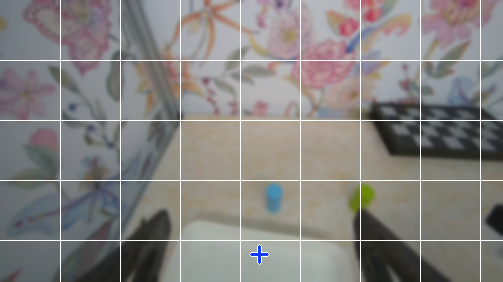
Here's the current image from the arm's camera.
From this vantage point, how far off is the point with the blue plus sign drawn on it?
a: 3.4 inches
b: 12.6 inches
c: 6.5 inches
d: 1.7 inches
b
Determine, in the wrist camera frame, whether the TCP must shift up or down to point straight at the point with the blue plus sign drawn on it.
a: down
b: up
a
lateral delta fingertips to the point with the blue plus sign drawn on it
0.3 inches to the left
